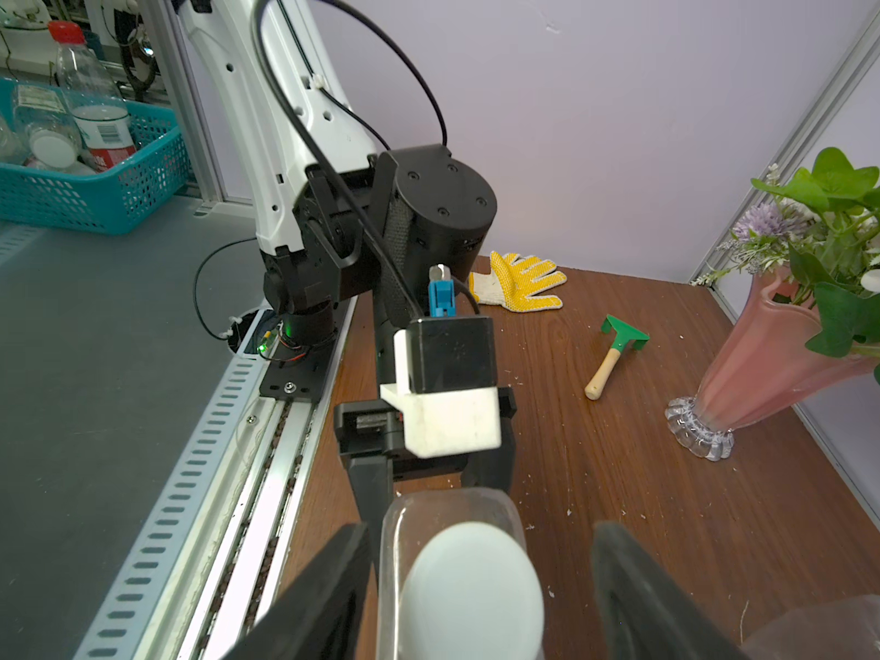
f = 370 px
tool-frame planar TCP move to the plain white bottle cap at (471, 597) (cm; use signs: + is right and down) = +0.1, +0.4
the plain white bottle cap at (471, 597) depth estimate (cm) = 8.8
